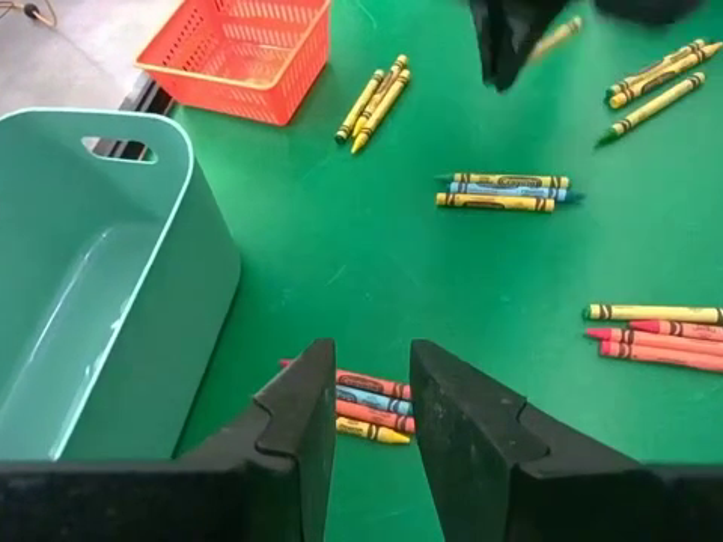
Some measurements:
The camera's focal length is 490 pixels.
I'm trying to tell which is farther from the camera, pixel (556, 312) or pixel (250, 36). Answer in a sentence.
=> That would be pixel (250, 36).
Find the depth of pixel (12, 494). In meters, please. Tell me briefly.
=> 0.034 m.
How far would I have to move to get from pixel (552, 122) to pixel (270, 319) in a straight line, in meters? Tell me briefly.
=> Straight line: 0.256 m.
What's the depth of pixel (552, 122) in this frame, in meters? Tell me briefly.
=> Roughly 0.376 m from the viewpoint.
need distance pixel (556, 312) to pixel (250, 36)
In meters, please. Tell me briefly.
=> Best guess: 0.380 m.
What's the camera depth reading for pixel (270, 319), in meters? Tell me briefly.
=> Close to 0.342 m.
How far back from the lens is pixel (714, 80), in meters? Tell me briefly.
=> 0.367 m from the camera.
